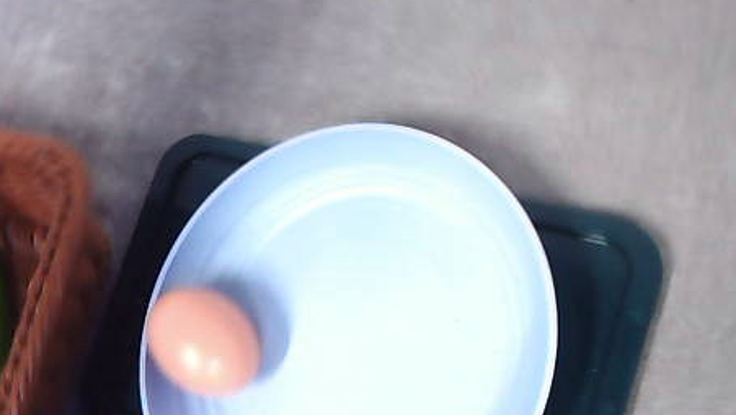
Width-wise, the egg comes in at 0.048 meters.
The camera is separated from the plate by 0.344 meters.
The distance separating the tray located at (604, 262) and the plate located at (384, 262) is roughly 0.100 meters.
